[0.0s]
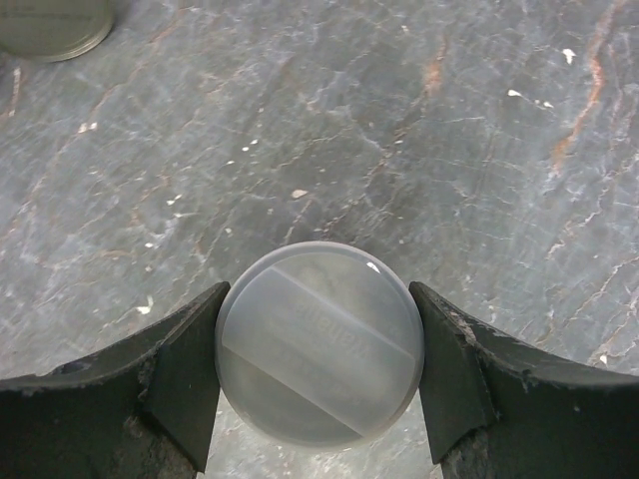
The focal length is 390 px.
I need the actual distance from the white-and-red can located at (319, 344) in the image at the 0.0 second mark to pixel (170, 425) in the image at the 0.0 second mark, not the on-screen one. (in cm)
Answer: 4.9 cm
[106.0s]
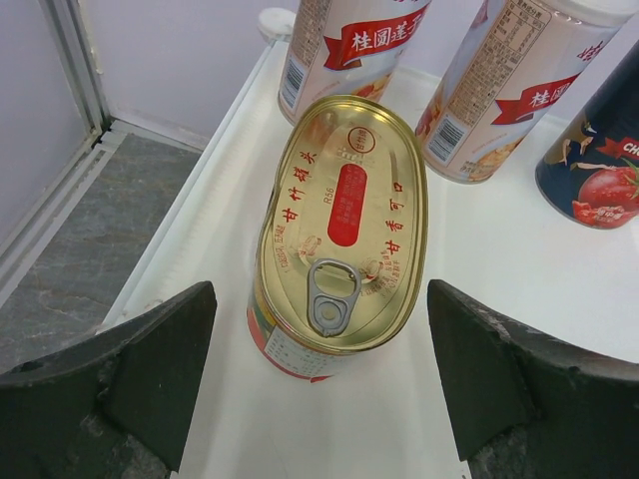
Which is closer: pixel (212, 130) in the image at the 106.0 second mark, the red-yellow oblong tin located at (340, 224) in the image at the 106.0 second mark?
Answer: the red-yellow oblong tin located at (340, 224) in the image at the 106.0 second mark
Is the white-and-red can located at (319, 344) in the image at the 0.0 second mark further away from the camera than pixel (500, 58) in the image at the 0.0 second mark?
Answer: no
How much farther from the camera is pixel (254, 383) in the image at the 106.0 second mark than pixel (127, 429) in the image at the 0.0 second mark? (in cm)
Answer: 9.5 cm
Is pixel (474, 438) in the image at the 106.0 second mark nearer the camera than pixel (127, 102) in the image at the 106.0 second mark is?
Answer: yes
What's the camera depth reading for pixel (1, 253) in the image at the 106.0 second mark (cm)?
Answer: 48.8 cm
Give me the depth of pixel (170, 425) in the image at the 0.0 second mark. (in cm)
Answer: 8.4 cm
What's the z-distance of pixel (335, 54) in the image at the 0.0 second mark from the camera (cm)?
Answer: 26.4 cm
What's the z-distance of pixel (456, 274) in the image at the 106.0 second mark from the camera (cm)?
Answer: 22.0 cm
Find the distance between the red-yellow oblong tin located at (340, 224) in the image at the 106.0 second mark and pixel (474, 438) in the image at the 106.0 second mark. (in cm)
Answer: 9.6 cm
